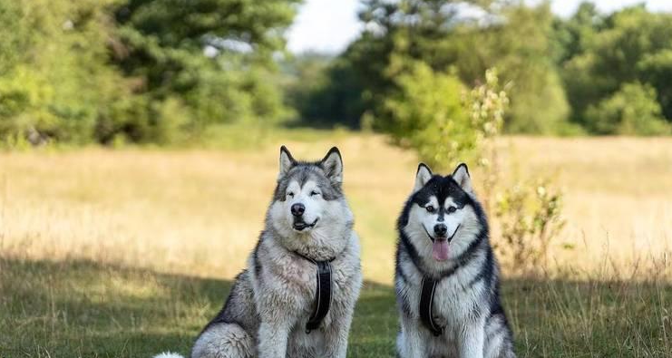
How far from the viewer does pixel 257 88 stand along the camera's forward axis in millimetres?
47198

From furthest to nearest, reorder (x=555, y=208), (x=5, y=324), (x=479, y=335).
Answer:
(x=555, y=208)
(x=5, y=324)
(x=479, y=335)

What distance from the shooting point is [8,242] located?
11.4 meters

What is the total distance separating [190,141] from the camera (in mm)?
46203

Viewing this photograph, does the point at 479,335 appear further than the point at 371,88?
No

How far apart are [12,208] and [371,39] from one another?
4487cm

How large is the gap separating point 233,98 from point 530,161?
17.6 m

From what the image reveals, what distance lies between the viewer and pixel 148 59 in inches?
1798

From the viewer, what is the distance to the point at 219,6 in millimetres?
44516

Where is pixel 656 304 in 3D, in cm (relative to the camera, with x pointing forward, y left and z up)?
(778, -308, -120)

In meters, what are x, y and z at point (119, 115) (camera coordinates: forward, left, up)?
(43.65, 11.66, 3.42)

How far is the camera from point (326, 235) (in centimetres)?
659

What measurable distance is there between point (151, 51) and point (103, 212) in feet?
91.5

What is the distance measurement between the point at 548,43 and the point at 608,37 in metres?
14.0

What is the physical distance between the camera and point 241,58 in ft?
154

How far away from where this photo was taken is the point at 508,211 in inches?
509

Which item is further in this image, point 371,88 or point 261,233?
point 371,88

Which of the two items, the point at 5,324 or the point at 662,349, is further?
the point at 5,324

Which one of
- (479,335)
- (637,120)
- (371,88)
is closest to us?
(479,335)

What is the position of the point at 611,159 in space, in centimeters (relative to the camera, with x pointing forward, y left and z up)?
(3760, -1279, 88)

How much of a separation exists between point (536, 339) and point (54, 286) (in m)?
6.42

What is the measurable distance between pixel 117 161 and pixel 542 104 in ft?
125

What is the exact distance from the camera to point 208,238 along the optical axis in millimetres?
17223
